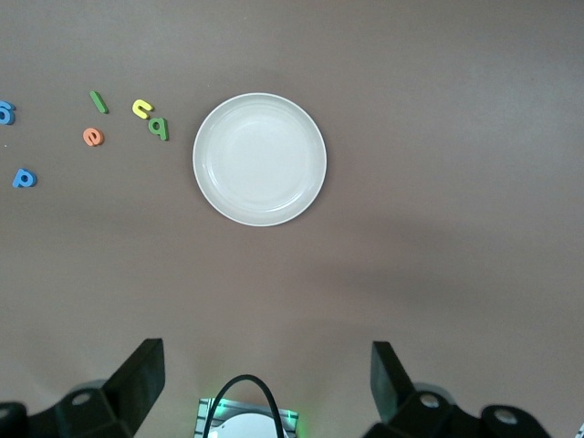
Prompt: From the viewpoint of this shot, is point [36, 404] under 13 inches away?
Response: no

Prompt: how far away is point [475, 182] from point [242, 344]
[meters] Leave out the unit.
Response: 0.492

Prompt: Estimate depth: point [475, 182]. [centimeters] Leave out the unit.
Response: 56.6

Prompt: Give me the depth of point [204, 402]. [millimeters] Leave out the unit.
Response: 687

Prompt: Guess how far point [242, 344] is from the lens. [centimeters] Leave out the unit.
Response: 64.8

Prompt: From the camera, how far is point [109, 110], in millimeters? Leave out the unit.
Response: 526

